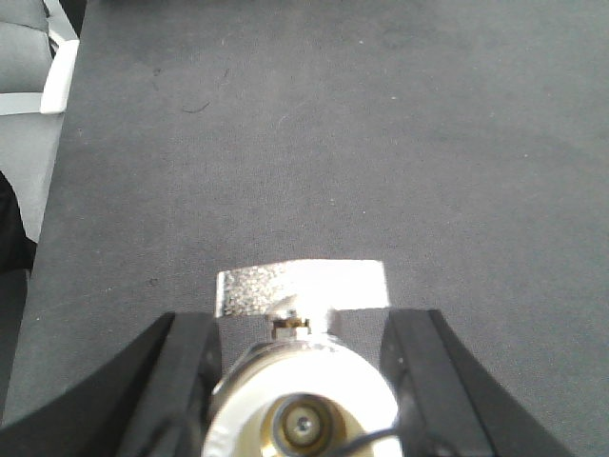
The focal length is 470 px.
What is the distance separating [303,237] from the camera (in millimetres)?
499

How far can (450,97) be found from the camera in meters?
0.598

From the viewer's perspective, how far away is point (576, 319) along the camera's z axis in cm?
43.4

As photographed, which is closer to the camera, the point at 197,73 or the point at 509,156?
the point at 509,156

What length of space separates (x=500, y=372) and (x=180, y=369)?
40.0 cm

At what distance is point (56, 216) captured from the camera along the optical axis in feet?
1.735

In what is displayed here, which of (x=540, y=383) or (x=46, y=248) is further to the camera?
(x=46, y=248)

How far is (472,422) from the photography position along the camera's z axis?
0.072 meters

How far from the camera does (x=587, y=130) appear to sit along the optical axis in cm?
55.7

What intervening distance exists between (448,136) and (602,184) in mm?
170

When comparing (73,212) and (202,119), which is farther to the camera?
(202,119)

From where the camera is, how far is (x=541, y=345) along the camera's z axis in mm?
423

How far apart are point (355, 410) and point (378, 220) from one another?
1.390 feet

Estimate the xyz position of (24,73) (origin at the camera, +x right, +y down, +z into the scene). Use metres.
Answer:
(-0.588, -0.292, 1.033)

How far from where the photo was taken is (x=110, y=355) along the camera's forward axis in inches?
17.17

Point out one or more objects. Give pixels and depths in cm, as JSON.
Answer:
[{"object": "flat silver handle", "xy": [303, 287], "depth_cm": 11.7}, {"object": "belt", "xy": [333, 143], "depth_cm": 56.7}, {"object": "shiny metal valve", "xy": [300, 390], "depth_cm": 9.0}]

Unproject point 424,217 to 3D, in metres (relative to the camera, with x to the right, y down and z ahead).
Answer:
(0.141, 0.011, 0.503)

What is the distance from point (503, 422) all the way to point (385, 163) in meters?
0.487
